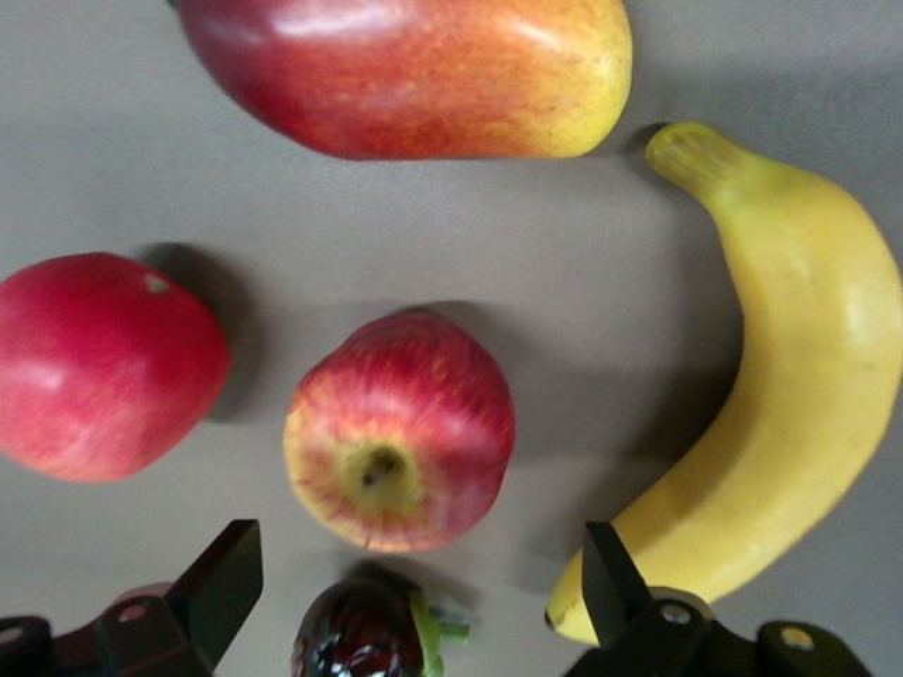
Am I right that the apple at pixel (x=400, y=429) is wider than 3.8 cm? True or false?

true

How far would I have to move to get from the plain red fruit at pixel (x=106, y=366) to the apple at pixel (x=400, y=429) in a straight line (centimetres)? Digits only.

9

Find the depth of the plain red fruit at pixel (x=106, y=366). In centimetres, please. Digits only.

16

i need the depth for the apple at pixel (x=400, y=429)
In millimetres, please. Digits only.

150

